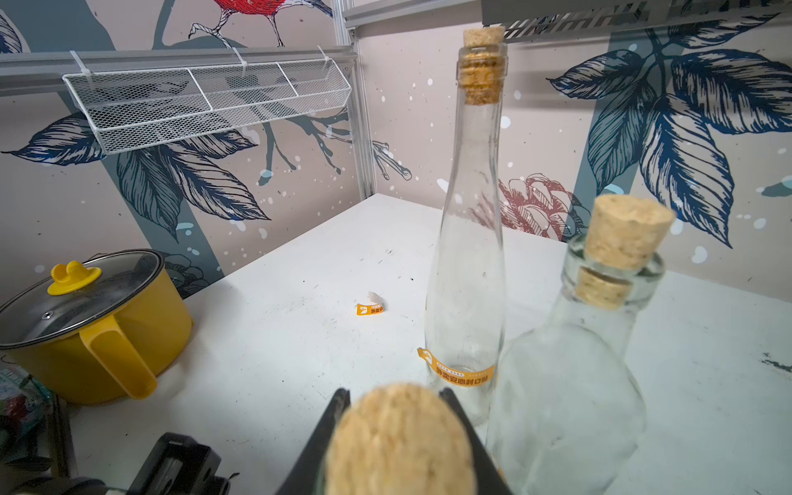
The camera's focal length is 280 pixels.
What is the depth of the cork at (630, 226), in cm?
9.3
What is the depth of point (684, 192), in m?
0.448
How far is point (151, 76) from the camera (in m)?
0.423
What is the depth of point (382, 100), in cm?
73.4
